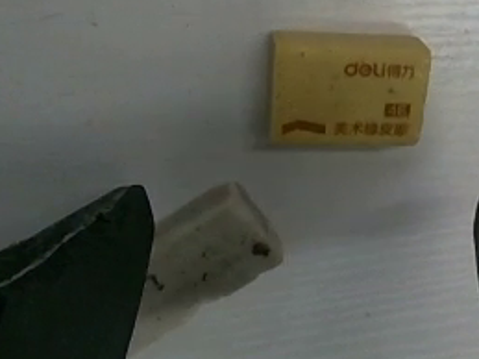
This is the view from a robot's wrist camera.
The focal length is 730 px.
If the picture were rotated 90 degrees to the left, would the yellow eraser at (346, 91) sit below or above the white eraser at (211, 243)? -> above
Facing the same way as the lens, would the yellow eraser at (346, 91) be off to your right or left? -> right
